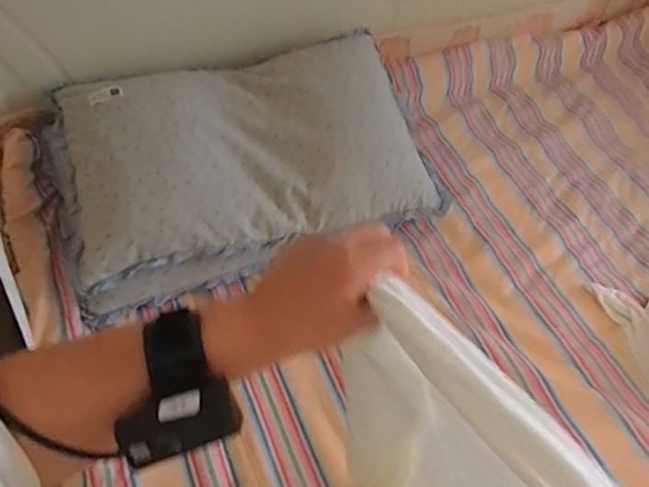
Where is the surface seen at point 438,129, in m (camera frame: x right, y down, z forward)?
(0.280, -0.280, 1.310)

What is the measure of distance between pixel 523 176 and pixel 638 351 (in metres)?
0.46

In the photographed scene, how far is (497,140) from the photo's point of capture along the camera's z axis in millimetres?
1319

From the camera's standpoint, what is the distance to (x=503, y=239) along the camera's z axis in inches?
44.22

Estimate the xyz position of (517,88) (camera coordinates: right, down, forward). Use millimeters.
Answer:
(509, -410, 1415)

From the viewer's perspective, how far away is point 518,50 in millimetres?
1455

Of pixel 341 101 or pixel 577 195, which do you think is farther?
pixel 577 195

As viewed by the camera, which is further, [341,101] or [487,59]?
[487,59]

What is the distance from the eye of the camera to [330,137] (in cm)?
100.2

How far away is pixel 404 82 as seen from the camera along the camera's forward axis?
1340 millimetres

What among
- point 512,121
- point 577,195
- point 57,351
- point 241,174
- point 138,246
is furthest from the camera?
point 512,121

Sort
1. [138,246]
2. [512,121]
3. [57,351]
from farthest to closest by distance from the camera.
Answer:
[512,121] > [138,246] > [57,351]

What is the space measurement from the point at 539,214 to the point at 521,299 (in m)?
0.23

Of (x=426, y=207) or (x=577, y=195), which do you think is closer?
(x=426, y=207)

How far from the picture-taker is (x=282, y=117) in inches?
40.42

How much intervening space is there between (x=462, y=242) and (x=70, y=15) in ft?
3.08

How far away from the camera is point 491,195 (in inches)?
47.38

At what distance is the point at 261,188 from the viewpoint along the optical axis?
0.98 metres

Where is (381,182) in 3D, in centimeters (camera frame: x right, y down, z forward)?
(10.6, -11.4, 99.9)

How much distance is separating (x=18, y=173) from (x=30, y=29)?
306 millimetres

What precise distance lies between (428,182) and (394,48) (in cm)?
48.2

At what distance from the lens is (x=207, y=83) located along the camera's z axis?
3.389 feet

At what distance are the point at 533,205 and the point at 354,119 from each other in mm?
474
